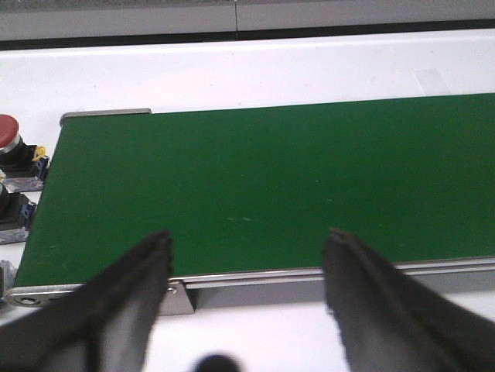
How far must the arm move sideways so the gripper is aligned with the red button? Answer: The arm's lateral step to align the jaws with the red button is 19.8 centimetres left.
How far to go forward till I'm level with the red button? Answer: The approach-axis offset between the TCP and the red button is 22.2 centimetres.
